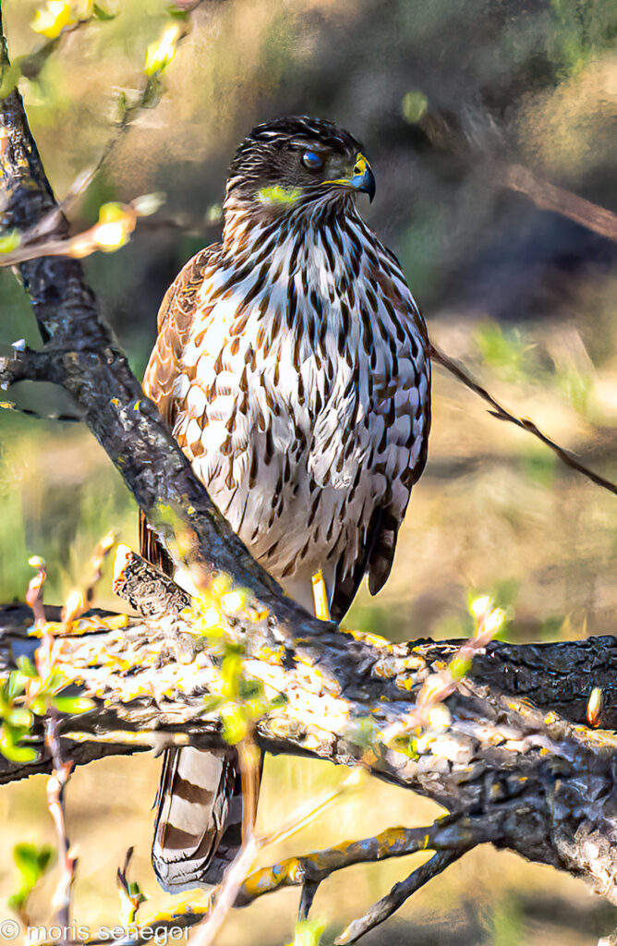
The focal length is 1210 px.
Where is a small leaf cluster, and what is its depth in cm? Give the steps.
Location: (239, 697)
Endpoints: (233, 642), (244, 738)
Apparent size = sqrt((244 - 233)^2 + (738 - 642)^2) = 97 px
Real size ≈ 5.3 cm
Depth = focal length * real size / apparent size = 1210 * 5.3 / 97 = 66.1 cm
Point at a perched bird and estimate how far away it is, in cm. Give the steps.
Location: (290, 411)
Endpoints: (216, 877), (323, 122)
Apparent size = sqrt((323 - 216)^2 + (877 - 122)^2) = 763 px
Real size ≈ 53.4 cm
Depth = focal length * real size / apparent size = 1210 * 53.4 / 763 = 84.7 cm
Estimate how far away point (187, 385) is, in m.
0.84
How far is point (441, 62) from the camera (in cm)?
97.2
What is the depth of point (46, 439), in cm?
101.9
